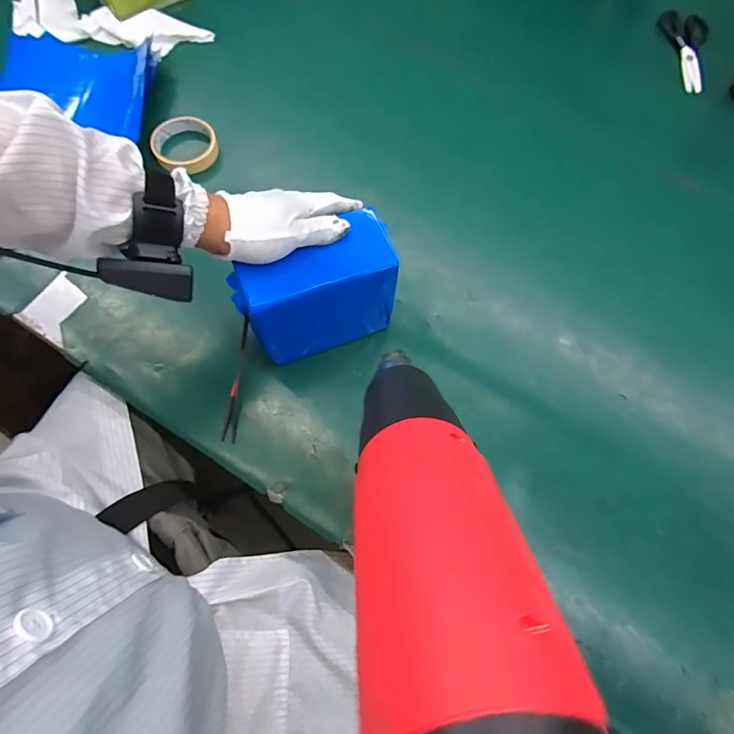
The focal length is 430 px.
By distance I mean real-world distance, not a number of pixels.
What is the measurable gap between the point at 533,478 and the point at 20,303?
628 mm

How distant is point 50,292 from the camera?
53.0cm

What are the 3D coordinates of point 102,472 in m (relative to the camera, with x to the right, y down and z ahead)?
(-0.271, 0.109, 0.449)

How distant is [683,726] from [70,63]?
43.94 inches

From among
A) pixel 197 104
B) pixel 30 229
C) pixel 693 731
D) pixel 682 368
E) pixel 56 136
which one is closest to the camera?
pixel 56 136

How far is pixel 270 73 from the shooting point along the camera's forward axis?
27.49 inches

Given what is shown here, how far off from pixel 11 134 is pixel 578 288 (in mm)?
575

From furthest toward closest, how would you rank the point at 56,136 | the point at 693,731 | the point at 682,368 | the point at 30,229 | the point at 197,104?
1. the point at 197,104
2. the point at 682,368
3. the point at 693,731
4. the point at 30,229
5. the point at 56,136

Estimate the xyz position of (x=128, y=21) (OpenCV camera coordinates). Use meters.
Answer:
(-0.377, -0.547, 0.692)

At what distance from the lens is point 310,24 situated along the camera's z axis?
70.5 cm

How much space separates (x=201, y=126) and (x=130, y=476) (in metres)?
0.480

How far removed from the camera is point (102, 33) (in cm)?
68.0

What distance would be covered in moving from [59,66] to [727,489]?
1056 millimetres

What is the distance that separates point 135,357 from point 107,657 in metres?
0.334

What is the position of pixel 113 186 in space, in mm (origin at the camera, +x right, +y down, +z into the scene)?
(-180, -128, 311)

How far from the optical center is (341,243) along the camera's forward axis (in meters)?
0.406

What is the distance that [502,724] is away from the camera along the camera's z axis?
0.346 feet

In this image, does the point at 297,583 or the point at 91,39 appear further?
the point at 91,39

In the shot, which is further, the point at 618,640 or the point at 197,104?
the point at 197,104

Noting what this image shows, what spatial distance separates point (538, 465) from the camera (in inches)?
18.76

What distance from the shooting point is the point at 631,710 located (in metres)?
0.387

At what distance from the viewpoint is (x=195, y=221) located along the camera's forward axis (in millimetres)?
343
